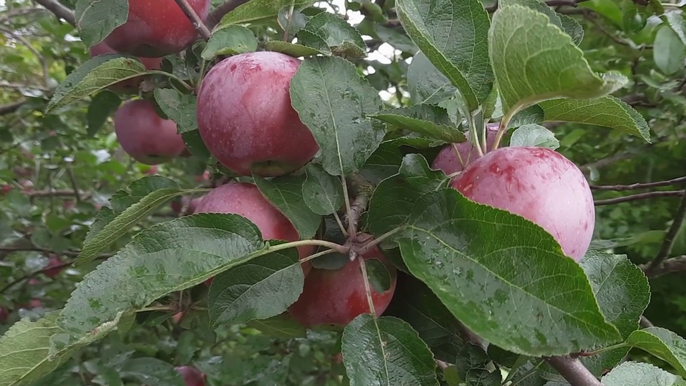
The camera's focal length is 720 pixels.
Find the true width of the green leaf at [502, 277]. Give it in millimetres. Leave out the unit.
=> 53
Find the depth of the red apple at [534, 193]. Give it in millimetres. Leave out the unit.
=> 339
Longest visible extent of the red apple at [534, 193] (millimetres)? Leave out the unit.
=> 64
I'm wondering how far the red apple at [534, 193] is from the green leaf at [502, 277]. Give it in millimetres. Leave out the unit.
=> 48
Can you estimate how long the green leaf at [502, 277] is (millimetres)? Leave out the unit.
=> 103
